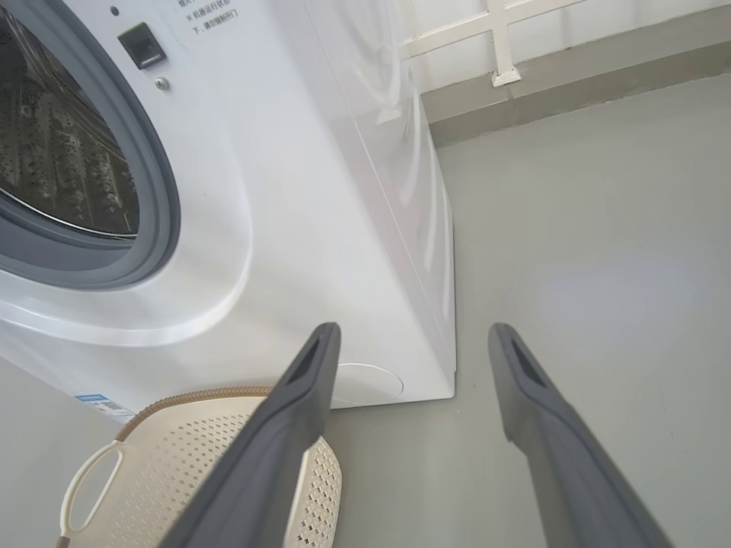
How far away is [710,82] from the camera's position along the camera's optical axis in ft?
2.287

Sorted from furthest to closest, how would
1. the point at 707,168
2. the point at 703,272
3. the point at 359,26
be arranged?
the point at 707,168, the point at 703,272, the point at 359,26

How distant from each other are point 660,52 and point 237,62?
3.109ft

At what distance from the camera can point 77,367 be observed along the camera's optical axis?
1.722ft

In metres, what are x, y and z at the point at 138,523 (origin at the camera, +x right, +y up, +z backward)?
(-0.282, -0.312, -0.483)

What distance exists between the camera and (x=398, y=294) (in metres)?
0.333

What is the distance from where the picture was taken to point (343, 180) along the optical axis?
0.259 m

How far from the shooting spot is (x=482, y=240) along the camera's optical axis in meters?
0.654

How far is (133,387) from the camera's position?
1.790 ft

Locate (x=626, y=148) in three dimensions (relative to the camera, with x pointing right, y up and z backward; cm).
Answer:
(49.9, 24.2, -66.2)

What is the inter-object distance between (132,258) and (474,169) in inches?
26.91

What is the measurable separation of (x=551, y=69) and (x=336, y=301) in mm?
873

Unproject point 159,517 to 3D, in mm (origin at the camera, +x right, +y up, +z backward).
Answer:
(-269, -320, -506)

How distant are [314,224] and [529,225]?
1.555 ft

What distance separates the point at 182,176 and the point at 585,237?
0.558 m

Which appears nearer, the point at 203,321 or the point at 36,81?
the point at 203,321

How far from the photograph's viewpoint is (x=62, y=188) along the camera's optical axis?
0.570 m

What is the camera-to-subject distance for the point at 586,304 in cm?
48.6

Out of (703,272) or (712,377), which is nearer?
(712,377)

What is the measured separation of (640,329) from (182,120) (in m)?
0.526

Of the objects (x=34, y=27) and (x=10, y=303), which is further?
(x=10, y=303)

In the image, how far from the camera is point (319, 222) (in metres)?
0.289

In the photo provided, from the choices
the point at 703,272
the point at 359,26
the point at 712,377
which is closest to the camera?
the point at 359,26
